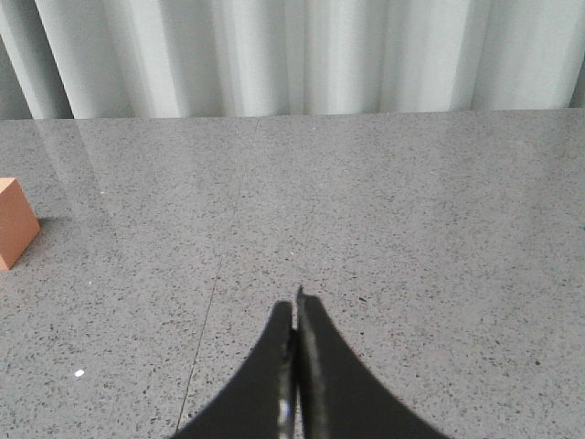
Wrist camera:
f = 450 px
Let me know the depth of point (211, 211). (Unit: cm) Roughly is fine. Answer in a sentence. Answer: Seen from the camera, point (211, 211) lies at a depth of 47 cm.
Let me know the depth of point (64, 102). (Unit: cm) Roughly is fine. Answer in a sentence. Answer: Seen from the camera, point (64, 102) lies at a depth of 69 cm.
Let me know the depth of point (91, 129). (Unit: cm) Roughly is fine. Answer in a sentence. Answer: Seen from the camera, point (91, 129) lies at a depth of 64 cm.
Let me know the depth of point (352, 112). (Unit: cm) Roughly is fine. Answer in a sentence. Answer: Seen from the camera, point (352, 112) lies at a depth of 66 cm.
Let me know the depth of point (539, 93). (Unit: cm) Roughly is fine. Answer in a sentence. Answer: Seen from the camera, point (539, 93) lies at a depth of 64 cm.
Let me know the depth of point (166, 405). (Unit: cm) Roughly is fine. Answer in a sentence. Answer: Seen from the camera, point (166, 405) lies at a depth of 30 cm.
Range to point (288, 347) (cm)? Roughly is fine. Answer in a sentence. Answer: From the lens, point (288, 347) is about 9 cm away.
